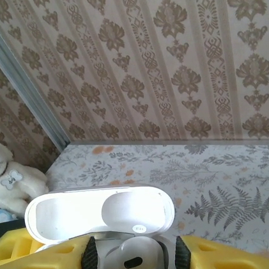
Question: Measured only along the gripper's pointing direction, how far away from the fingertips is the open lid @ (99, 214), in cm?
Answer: About 1.0 cm.

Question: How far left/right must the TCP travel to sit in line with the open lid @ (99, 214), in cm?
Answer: It comes to 1.4 cm to the left.

